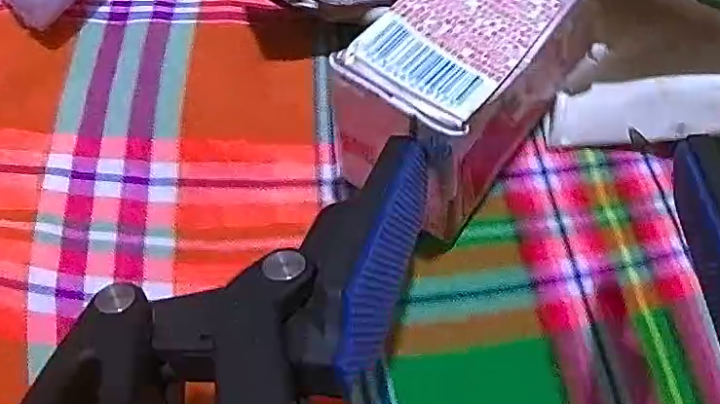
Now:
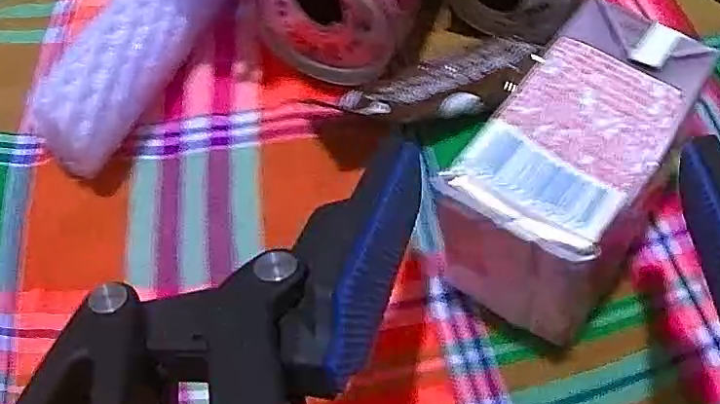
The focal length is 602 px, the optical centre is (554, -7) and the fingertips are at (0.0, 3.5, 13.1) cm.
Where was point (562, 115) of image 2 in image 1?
[448, 12]
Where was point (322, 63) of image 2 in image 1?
out of view
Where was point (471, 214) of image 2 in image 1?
[359, 91]
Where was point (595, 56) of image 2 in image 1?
out of view
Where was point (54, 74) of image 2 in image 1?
out of view
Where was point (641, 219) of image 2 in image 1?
[519, 135]
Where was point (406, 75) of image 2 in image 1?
out of view
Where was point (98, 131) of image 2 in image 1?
out of view
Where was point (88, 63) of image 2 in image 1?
out of view
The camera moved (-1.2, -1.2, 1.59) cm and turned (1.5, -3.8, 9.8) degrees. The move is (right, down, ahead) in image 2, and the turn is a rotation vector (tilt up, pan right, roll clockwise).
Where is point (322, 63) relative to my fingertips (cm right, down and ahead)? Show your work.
In image 1: out of view, so can't triangulate
Depth ~ 17.8 cm
Right of the camera ~ -7.3 cm
Down from the camera ~ 2.2 cm
From the fingertips = (right, down, depth) - fingertips = (-7.3, 2.2, 17.8) - (0.0, 3.5, 13.1) = (-7.3, -1.3, 4.7) cm
Between the fingers? no
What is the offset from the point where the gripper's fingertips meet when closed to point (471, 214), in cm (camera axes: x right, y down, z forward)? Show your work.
In image 1: (359, 91)
Lens distortion: small
Without the rotation = (359, 91) rotated by (-1.5, 3.8, -9.8) degrees = (422, 133)
Shift in y = 133 - 214 = -81 px
Pixels from centre = 133 - (-7) = 140 px
Depth = (focal length * move down - pixels from centre * move ahead) / shift = (602 * (-1.2) - 140 * 1.59) / (-81) = (-722.4 - 222.6) / (-81) = -945 / (-81) = 11.7 cm
Right of the camera ~ -1.7 cm
Down from the camera ~ 4.5 cm
From the fingertips = (right, down, depth) - fingertips = (-1.7, 4.5, 11.7) - (0.0, 3.5, 13.1) = (-1.7, 1.0, -1.4) cm
Between the fingers? yes
